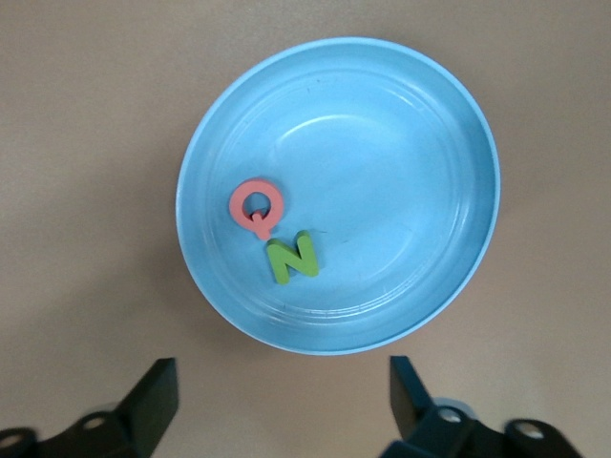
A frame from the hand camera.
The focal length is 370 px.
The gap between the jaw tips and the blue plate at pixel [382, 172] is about 13 cm.
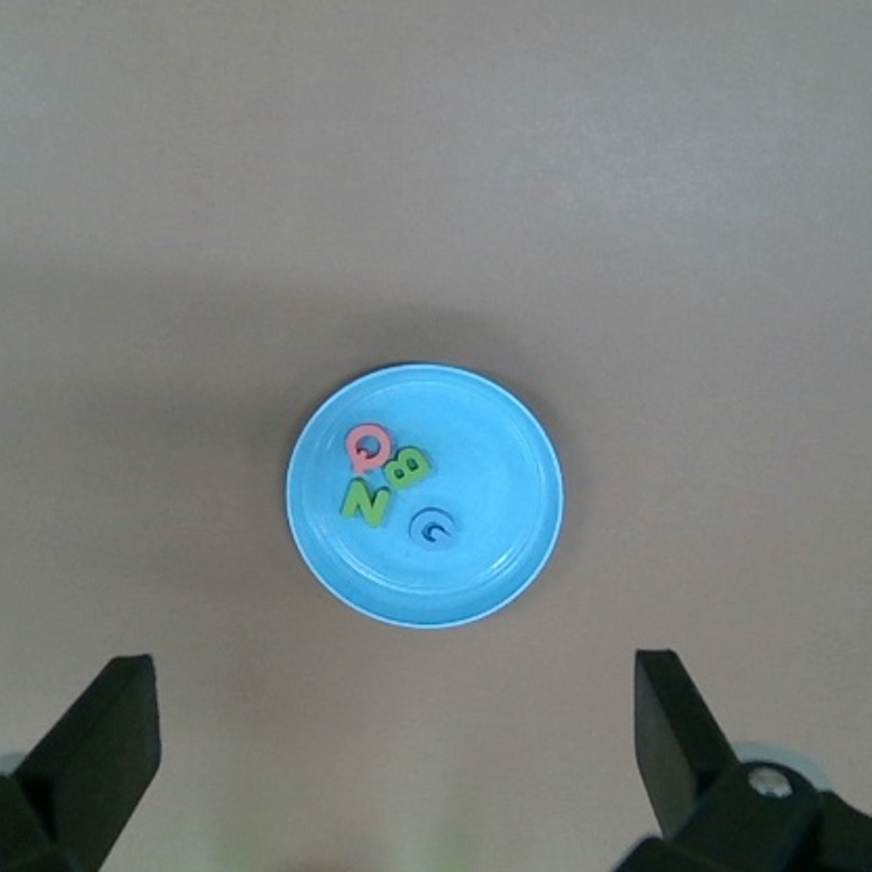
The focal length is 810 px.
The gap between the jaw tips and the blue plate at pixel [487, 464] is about 43 cm.
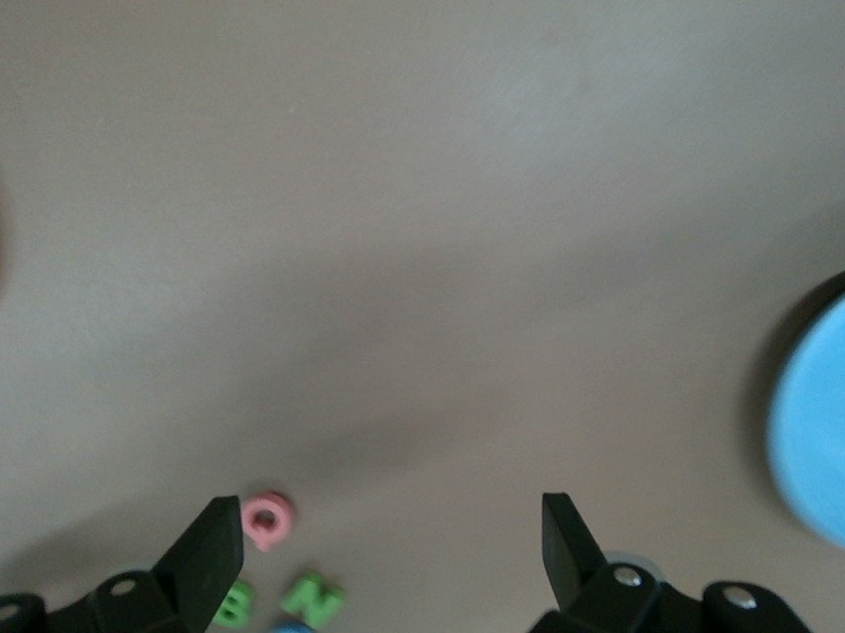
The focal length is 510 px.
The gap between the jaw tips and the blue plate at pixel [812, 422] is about 29 cm.
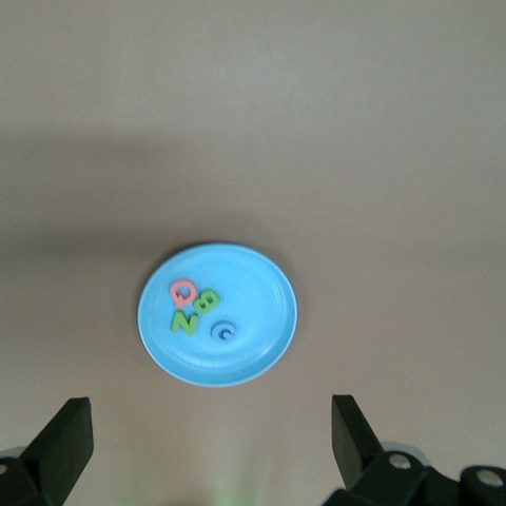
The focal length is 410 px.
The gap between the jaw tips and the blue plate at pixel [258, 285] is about 36 cm.
